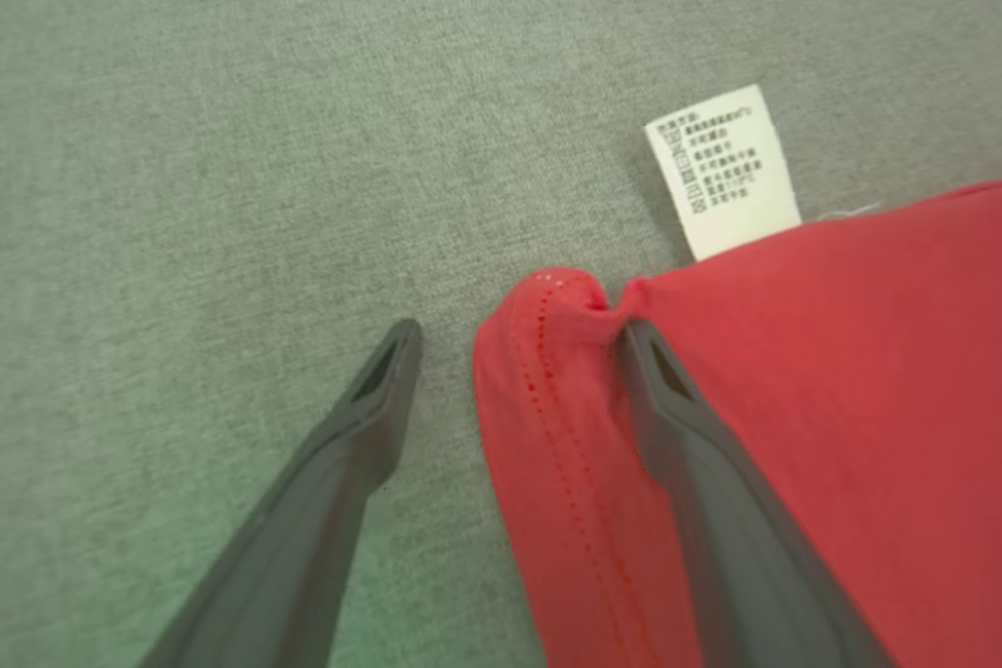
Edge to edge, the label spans 1 in.
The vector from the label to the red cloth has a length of 2 in.
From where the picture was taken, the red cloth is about 4 in away.
